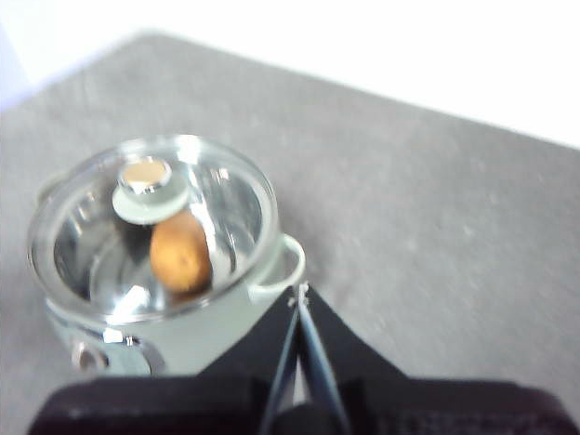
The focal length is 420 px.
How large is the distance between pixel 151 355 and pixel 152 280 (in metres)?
0.124

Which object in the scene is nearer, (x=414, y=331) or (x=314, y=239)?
(x=414, y=331)

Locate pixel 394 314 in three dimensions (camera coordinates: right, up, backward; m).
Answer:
(0.125, -0.116, -0.498)

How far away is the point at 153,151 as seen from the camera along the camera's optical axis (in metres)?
0.487

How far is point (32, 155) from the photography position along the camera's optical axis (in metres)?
0.703

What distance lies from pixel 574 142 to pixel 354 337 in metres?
0.784

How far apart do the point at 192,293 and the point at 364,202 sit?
0.973 ft

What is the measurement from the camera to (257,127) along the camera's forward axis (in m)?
0.755

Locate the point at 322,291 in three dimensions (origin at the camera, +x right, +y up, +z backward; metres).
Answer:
(0.041, -0.092, -0.521)

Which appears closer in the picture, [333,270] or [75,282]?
[75,282]

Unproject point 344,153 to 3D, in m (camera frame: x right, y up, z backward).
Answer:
(0.091, 0.107, -0.701)

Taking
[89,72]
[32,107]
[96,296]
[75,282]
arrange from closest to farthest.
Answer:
1. [75,282]
2. [96,296]
3. [32,107]
4. [89,72]

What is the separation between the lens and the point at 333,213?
2.003 ft

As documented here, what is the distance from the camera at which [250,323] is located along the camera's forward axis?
424 millimetres

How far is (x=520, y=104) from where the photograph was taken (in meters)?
0.710

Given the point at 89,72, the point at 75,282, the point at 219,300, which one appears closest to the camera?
the point at 219,300

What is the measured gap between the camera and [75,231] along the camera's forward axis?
1.492ft

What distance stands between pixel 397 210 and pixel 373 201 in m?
0.038

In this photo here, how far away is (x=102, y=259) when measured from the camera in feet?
1.607

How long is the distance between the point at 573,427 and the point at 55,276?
0.423 m

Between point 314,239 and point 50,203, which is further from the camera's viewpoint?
point 314,239

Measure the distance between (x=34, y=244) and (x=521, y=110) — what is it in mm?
741

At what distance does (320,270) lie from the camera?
544mm
